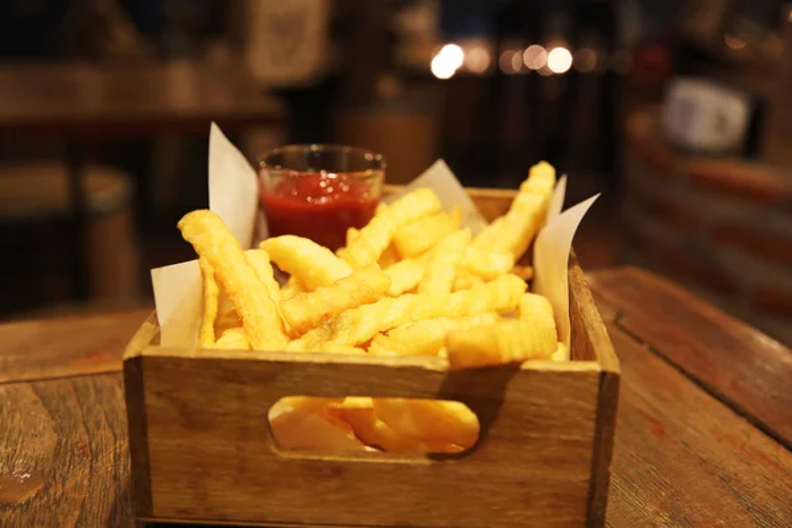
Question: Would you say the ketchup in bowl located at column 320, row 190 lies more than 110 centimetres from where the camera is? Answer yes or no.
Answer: no

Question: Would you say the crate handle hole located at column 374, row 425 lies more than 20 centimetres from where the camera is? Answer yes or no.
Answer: yes

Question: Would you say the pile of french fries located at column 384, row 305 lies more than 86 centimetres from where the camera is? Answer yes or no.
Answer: no

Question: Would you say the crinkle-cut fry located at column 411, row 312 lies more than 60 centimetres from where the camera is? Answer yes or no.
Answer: no

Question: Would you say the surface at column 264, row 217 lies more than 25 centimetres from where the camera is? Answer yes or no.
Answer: yes

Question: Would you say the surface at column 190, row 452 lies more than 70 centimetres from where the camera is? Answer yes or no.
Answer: no

